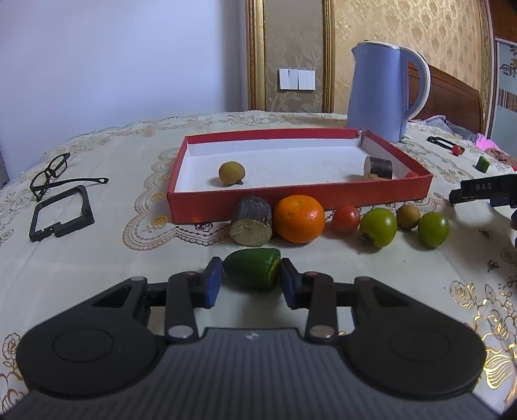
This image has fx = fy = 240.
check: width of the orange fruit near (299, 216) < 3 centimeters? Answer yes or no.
No
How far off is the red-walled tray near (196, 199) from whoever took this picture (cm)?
20.6 centimeters
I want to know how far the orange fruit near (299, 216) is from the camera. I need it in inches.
7.3 inches
